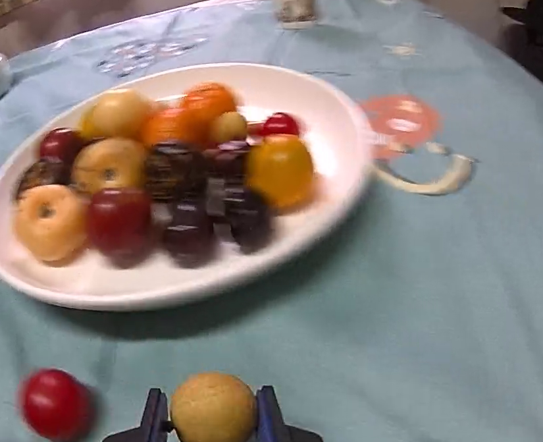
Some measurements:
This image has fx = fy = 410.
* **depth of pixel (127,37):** 58.4 centimeters.
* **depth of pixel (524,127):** 28.1 centimeters.
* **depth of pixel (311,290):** 19.3 centimeters.
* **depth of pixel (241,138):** 25.4 centimeters.
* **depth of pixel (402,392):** 15.0 centimeters.
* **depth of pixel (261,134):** 25.5 centimeters.
